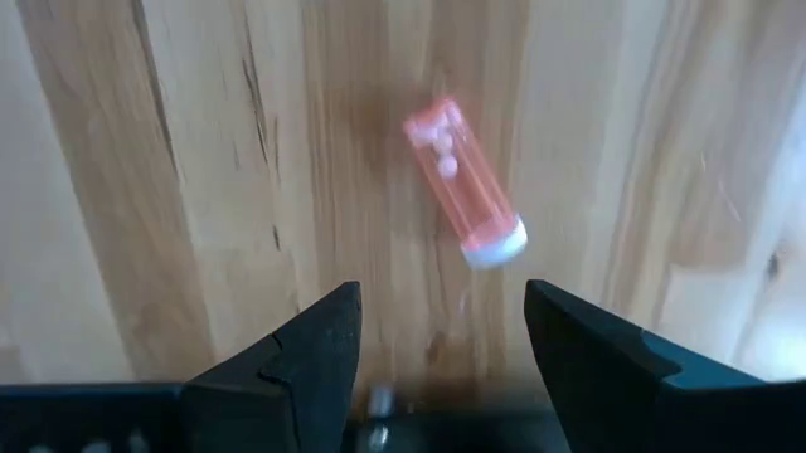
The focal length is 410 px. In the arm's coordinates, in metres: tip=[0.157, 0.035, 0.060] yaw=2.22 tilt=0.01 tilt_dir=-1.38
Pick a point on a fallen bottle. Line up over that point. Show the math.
Fallen bottle: pixel (465, 183)
Going straight down, the gripper lands at: (437, 210)
Error right in the picture ≈ 0.010 m
Error up in the picture ≈ 0.012 m
Picture right, in the arm's axes = (cos(yaw), sin(yaw)) = (cos(2.22), sin(2.22)) = (-0.605, 0.797)
Picture up, in the arm's axes = (-sin(yaw), cos(yaw)) = (-0.797, -0.605)
Move = error right × picture right + error up × picture up = 0.010 × (-0.605, 0.797) + 0.012 × (-0.797, -0.605) = (-0.016, 0.001) m
Goal = tip + move = (0.157, 0.035) + (-0.016, 0.001) = (0.141, 0.036) m
Distance to move = √((-0.016)² + 0.001²) = 0.016 m
Lined up before moving (within 0.02 m)? 0.016 < 0.02, so yes
